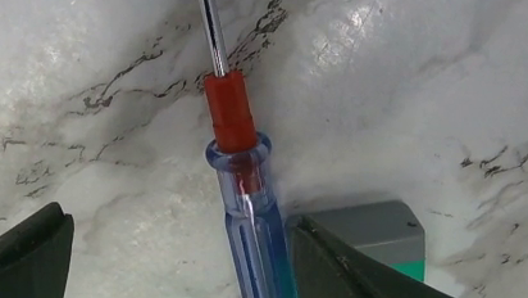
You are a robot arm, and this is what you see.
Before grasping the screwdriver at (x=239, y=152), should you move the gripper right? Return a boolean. true
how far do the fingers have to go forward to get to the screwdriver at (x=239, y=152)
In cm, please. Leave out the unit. 1.9
